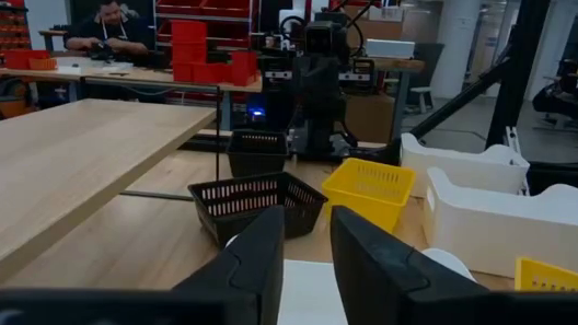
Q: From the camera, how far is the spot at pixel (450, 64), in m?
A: Its depth is about 4.621 metres.
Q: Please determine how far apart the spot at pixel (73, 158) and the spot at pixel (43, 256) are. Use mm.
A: Around 192 millimetres, point to point.
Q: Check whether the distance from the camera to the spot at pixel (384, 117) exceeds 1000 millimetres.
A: Yes.
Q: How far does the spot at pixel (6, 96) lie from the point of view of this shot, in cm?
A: The spot at pixel (6, 96) sits about 323.5 centimetres away.
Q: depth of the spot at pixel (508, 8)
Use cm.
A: Estimated at 440.1 centimetres.
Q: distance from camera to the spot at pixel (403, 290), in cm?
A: 6.1 centimetres from the camera.
